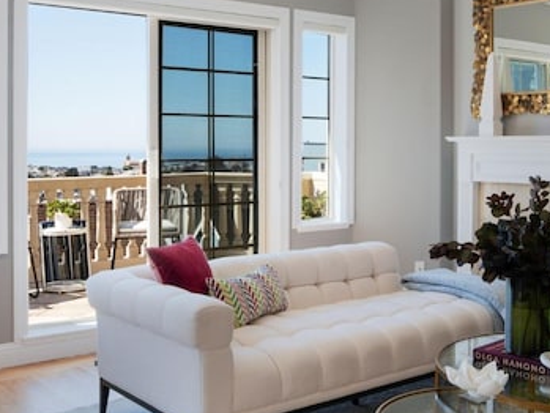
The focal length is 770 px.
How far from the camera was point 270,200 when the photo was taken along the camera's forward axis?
570 centimetres

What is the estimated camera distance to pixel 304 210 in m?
5.90

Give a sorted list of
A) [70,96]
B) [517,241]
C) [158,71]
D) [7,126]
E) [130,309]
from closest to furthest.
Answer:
[517,241] → [130,309] → [7,126] → [158,71] → [70,96]

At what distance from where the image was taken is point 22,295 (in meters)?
4.52

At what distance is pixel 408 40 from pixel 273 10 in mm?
1073

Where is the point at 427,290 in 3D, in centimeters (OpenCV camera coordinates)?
(85, 47, 428)

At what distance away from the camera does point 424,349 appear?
3570 mm

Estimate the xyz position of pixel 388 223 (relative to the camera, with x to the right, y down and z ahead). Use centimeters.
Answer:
(87, 13, 592)

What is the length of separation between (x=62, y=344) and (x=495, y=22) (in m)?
3.66

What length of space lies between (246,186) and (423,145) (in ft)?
4.47

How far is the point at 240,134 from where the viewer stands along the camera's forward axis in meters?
5.64

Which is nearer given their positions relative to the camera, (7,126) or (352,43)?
(7,126)

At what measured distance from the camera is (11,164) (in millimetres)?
4418

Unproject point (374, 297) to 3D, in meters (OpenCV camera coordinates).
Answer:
(0.54, 0.49, 4.21)

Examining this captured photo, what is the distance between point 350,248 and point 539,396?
191 cm

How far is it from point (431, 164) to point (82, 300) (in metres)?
3.03

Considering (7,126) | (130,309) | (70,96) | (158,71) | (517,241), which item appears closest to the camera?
(517,241)

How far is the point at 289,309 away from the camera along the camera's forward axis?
3908 mm

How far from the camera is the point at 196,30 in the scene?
5309 mm

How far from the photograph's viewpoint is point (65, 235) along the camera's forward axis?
6736mm

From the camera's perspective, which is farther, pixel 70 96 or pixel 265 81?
pixel 70 96

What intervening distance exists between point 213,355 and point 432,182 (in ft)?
10.6
